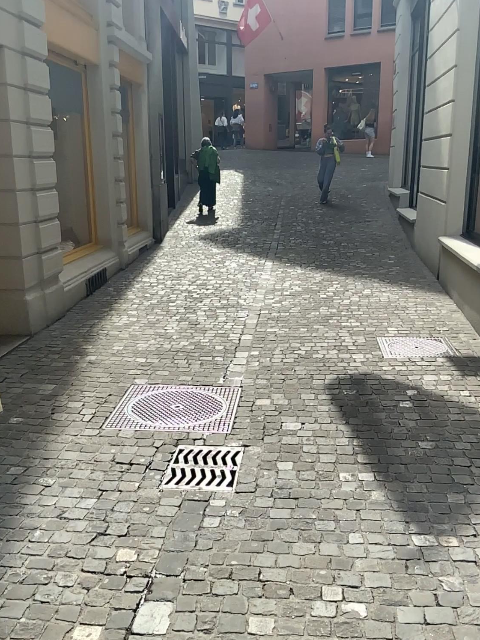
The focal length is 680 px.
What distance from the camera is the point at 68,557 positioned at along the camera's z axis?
278 centimetres

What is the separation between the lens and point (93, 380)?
4819 millimetres

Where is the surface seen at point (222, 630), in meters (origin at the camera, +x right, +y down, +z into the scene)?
(-0.06, 1.07, 2.32)

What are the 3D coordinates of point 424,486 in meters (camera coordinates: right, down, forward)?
(0.92, 0.83, 3.37)

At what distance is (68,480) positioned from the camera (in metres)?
3.50

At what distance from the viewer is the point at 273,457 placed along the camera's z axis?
148 inches

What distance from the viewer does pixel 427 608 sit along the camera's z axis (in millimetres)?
2423

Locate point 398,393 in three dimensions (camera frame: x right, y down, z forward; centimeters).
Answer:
(110, 51, 471)

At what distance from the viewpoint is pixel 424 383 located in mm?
4884

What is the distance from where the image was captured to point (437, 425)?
415 cm

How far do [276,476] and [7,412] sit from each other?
1887 millimetres

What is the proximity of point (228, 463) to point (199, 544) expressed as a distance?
32.9 inches

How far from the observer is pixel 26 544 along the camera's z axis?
9.43ft

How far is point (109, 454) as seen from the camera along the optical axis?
12.5 ft
